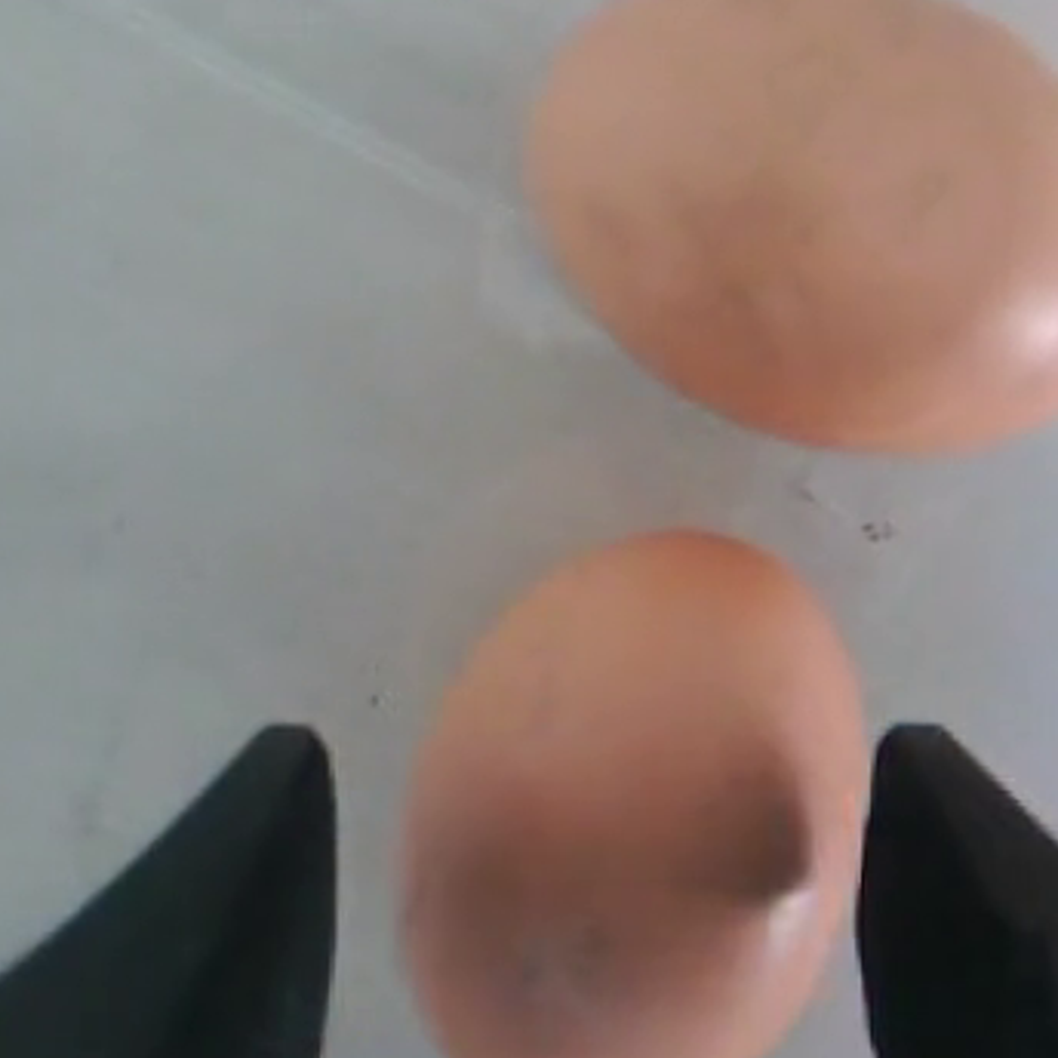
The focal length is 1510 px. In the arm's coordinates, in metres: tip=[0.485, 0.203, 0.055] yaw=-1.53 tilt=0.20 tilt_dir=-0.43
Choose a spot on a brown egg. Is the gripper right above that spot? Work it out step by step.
Brown egg: at (822, 195)
Where the gripper would land: (604, 817)
Gap right in the image ≈ 0.015 m
Gap up in the image ≈ 0.050 m
Image right, in the arm's axes = (cos(yaw), sin(yaw)) = (cos(-1.53), sin(-1.53)) = (0.041, -0.999)
Image up, in the arm's axes = (-sin(yaw), cos(yaw)) = (0.999, 0.041)
Move = gap right × image right + gap up × image up = 0.015 × (0.041, -0.999) + 0.050 × (0.999, 0.041) = (0.051, -0.013) m
Goal = tip + move = (0.485, 0.203) + (0.051, -0.013) = (0.536, 0.190) m
Length of the move = √(0.051² + (-0.013)²) = 0.053 m
Lined up (within 0.02 m)? 0.053 ≥ 0.02, so no
